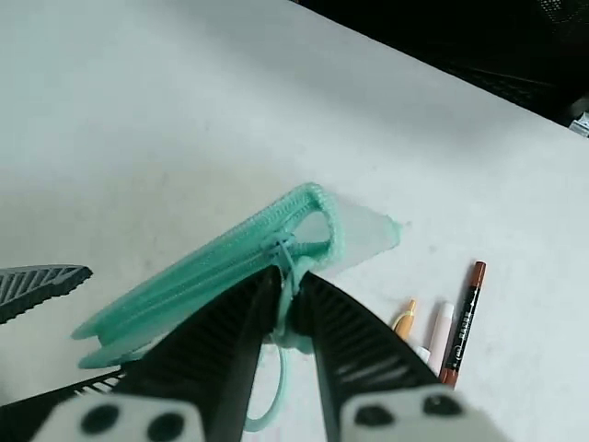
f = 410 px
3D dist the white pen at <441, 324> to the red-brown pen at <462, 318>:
2.1 cm
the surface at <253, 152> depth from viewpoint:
39.5 cm
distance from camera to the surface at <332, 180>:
39.3 cm
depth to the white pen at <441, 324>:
36.0 cm
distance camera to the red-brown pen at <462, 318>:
36.3 cm
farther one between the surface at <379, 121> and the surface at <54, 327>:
the surface at <379, 121>
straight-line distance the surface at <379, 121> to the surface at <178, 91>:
20.2 cm
